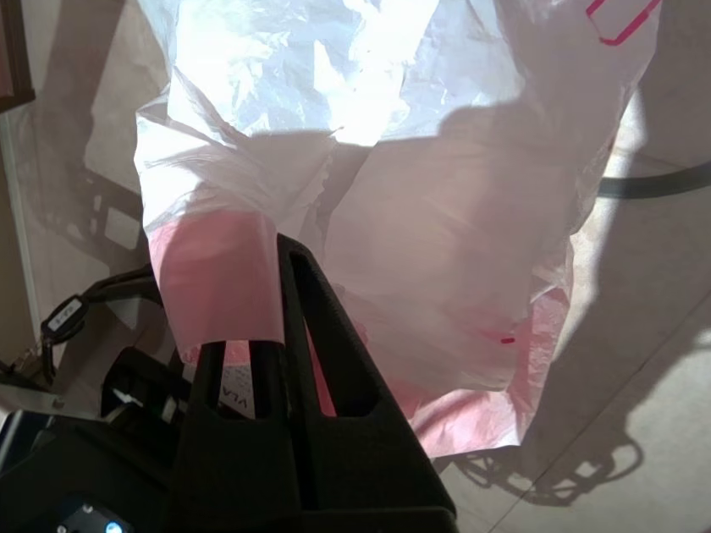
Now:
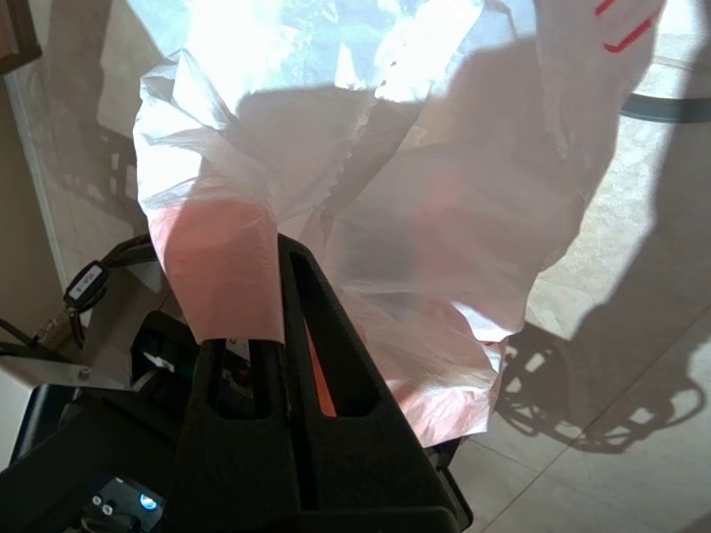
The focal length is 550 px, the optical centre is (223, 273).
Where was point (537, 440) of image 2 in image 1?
[490, 492]
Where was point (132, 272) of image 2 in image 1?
[110, 309]
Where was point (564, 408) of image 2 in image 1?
[516, 459]
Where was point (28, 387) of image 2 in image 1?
[3, 413]
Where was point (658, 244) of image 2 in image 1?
[599, 309]
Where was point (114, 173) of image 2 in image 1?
[95, 214]
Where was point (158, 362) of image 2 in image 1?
[127, 399]
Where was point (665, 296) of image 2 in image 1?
[604, 354]
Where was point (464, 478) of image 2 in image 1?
hidden
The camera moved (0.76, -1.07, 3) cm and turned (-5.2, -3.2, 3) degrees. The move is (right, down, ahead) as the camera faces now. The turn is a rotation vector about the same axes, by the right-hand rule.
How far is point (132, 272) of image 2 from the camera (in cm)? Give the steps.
In image 1: (110, 309)
Lens distortion: small
With the camera's turn undone = (110, 309) rotated by (5.2, 3.2, -3) degrees = (143, 264)
Shift in x = 143 - 132 = 11 px
Pixels from centre = 143 - 223 = -80 px
Depth = (focal length * move right - pixels from centre * move ahead) / shift = (550 * 0.76 - (-80) * 3) / 11 = (418 - (-240)) / 11 = 658 / 11 = 59.8 cm
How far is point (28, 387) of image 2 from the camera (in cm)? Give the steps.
In image 1: (3, 413)
Lens distortion: small
With the camera's turn undone = (3, 413) rotated by (5.2, 3.2, -3) degrees = (48, 369)
Shift in x = 48 - 28 = 20 px
Pixels from centre = 48 - 223 = -175 px
Depth = (focal length * move right - pixels from centre * move ahead) / shift = (550 * 0.76 - (-175) * 3) / 20 = (418 - (-525)) / 20 = 943 / 20 = 47.1 cm
